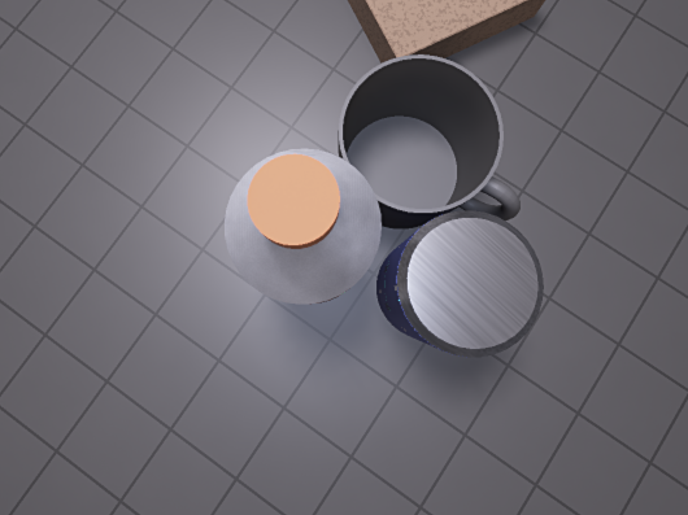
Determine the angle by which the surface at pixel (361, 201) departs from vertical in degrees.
28
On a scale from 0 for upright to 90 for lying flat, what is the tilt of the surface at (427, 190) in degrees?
90
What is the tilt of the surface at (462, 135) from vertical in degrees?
3
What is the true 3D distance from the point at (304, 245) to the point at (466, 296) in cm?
9.6
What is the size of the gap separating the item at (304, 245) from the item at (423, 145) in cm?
0.5
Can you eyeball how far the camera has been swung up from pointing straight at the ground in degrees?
5
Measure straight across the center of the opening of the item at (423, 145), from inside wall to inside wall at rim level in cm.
8.3
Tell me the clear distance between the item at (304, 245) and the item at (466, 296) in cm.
1.2
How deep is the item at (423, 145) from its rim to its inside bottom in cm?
8.4
